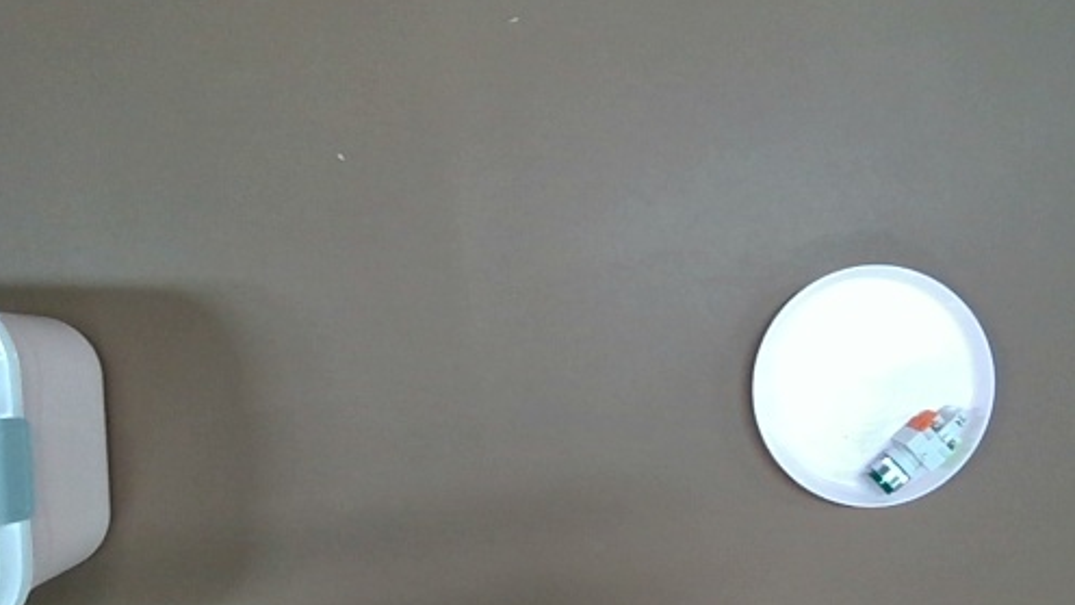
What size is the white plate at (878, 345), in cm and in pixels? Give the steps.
Real size ≈ 18.4 cm
Opposite edges: (873, 265), (873, 506)
Size in pixels = 506 − 265 = 241 px
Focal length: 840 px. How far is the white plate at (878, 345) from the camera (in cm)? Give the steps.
Depth = focal length × real size ÷ size in pixels = 840 × 18.4 ÷ 241 = 64.1 cm
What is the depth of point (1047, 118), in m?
0.632
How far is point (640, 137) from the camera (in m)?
0.637
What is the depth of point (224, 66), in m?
0.634
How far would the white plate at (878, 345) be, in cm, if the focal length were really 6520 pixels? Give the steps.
Depth = focal length × real size ÷ size in pixels = 6520 × 18.4 ÷ 241 = 497.8 cm
